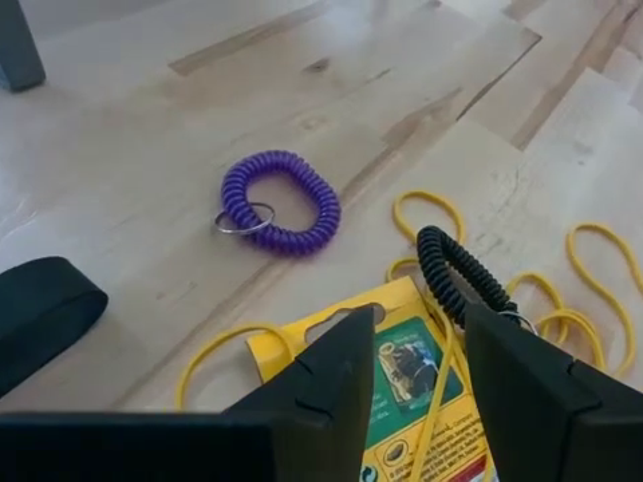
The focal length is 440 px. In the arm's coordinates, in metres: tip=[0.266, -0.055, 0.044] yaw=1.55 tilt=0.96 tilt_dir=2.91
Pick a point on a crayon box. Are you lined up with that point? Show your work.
Crayon box: pixel (401, 368)
Where the gripper would land if it went straight down: (363, 386)
Error right in the picture ≈ 0.012 m
Error up in the picture ≈ 0.004 m
Picture right, in the arm's axes = (cos(yaw), sin(yaw)) = (cos(1.55), sin(1.55)) = (0.021, 1.000)
Picture up, in the arm's axes = (-sin(yaw), cos(yaw)) = (-1.000, 0.021)
Move = error right × picture right + error up × picture up = 0.012 × (0.021, 1.000) + 0.004 × (-1.000, 0.021) = (-0.004, 0.012) m
New position = tip + move = (0.266, -0.055) + (-0.004, 0.012) = (0.262, -0.043) m
Distance to move = √((-0.004)² + 0.012²) = 0.013 m
Lined up (within 0.02 m)? 0.013 < 0.02, so yes
